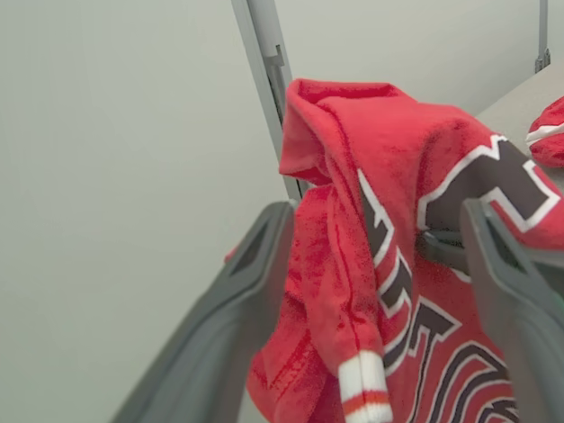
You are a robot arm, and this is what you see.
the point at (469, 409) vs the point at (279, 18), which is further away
the point at (279, 18)
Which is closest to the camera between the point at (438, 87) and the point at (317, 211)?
the point at (317, 211)
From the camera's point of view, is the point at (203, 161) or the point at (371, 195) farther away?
the point at (203, 161)
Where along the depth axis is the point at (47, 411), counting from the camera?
0.641 m
